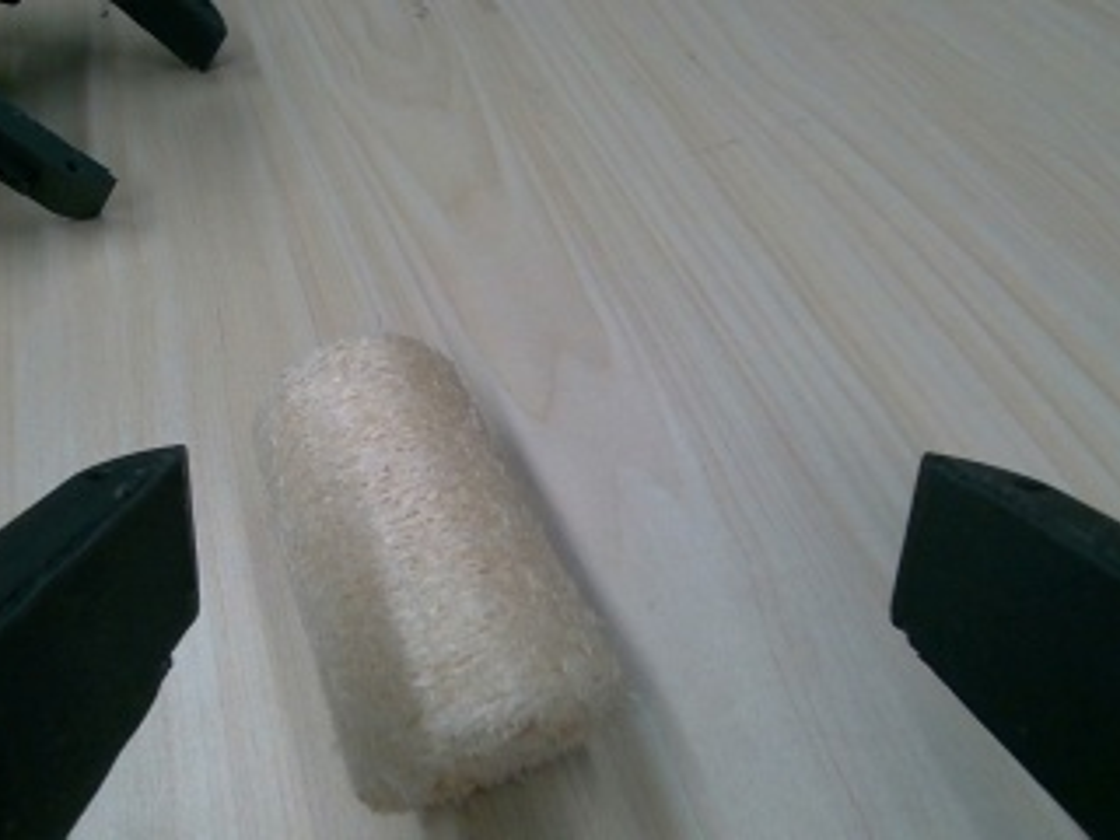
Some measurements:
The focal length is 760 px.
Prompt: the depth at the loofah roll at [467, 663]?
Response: The camera is 0.112 meters from the loofah roll at [467, 663].

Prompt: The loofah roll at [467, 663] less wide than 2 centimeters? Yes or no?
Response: no

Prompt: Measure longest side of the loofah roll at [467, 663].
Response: Best guess, 0.083 meters.

